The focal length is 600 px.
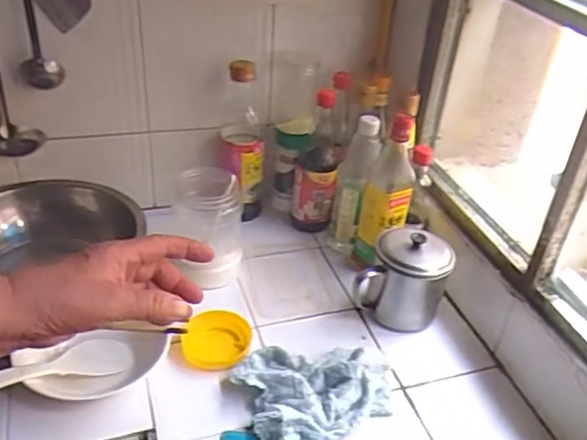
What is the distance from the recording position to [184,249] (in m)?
0.504

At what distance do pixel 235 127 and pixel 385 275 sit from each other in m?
0.295

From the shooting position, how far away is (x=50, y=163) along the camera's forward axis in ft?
2.606

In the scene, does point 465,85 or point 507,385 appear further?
point 465,85

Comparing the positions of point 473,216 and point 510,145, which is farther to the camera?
point 510,145

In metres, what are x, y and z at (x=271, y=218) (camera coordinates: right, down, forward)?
(-0.033, -0.002, 0.931)

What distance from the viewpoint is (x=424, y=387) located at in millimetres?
744

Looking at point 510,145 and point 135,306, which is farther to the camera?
point 510,145

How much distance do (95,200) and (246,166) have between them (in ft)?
0.689

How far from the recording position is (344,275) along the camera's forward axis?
0.852m

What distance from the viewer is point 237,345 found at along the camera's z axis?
2.467ft

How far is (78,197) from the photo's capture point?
2.704 ft

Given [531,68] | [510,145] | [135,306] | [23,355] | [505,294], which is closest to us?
[135,306]

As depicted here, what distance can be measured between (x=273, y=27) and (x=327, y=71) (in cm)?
11.8

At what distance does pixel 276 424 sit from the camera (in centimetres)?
65.5

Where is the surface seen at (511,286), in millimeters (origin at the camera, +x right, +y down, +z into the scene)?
(271, 82, 726)

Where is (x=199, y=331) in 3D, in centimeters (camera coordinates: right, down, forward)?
(-11.8, 14.1, 76.0)

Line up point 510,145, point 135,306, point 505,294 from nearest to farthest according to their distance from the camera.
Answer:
point 135,306 → point 505,294 → point 510,145

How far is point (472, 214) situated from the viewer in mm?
810

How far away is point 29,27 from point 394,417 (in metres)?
0.643

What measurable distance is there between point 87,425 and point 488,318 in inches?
19.76

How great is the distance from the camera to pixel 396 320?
31.39 inches

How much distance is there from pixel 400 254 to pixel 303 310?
157 mm
